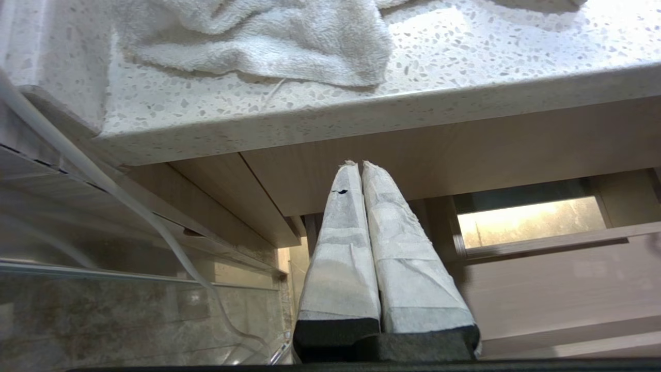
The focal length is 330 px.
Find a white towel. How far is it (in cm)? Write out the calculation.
Location: (317, 40)
Opposite edges: (122, 43), (391, 43)
Span in pixels = 391 - 122 = 269 px
True span ≈ 12.7 cm
Distance = focal length · true span / span in pixels = 330 · 12.7 / 269 = 15.6 cm
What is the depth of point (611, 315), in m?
0.654
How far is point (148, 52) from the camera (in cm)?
15.2
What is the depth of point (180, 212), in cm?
27.2
